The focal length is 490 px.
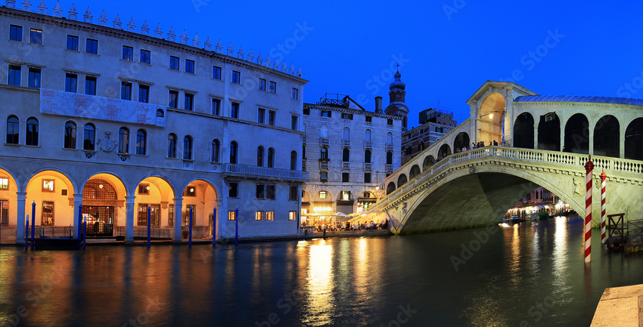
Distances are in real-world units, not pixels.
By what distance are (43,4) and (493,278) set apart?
2719 cm

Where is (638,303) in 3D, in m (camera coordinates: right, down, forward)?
(5.05, 2.22, 7.97)

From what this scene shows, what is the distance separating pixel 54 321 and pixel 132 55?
75.3ft

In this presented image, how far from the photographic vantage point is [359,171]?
50752 mm

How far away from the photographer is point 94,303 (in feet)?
39.6

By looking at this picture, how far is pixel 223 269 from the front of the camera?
18564mm

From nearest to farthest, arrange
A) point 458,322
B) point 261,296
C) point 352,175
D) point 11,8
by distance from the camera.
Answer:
1. point 458,322
2. point 261,296
3. point 11,8
4. point 352,175

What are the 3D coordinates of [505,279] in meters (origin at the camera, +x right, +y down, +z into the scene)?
(5.83, 3.69, 15.79)

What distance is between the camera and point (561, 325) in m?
9.98

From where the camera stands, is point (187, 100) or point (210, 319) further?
point (187, 100)

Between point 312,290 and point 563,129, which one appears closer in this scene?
point 312,290

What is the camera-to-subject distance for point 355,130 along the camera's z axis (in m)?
50.3

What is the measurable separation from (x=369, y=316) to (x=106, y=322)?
18.6ft

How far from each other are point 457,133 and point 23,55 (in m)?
31.8

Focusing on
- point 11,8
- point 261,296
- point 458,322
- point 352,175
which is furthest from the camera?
point 352,175

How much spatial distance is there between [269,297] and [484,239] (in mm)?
24311

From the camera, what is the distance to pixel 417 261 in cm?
2140

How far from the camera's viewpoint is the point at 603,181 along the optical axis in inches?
862

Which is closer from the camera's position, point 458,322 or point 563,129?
point 458,322

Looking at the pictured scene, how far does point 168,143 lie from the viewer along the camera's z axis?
102 feet

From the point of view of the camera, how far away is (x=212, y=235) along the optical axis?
3418cm

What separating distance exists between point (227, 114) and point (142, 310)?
76.6ft

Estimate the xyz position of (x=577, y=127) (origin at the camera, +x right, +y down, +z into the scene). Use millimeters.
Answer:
(18015, -2561, 35030)
